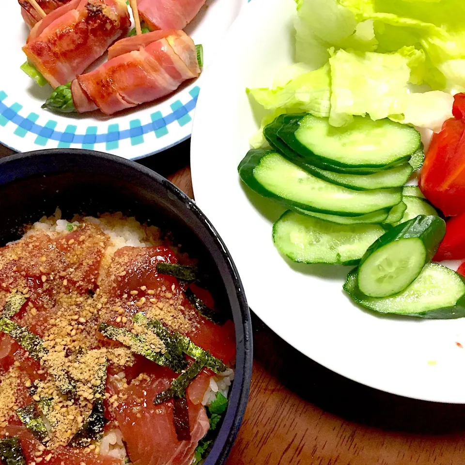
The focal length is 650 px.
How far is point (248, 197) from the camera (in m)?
0.293
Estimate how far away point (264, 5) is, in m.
0.294
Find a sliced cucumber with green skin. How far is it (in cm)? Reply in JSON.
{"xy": [308, 187], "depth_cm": 28.7}
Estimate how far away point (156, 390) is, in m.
0.256
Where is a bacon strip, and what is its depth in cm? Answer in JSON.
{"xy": [137, 75], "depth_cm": 35.4}
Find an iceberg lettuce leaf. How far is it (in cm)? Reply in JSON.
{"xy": [367, 85], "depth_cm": 29.1}
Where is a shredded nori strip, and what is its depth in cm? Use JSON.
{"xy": [181, 343], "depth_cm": 25.7}
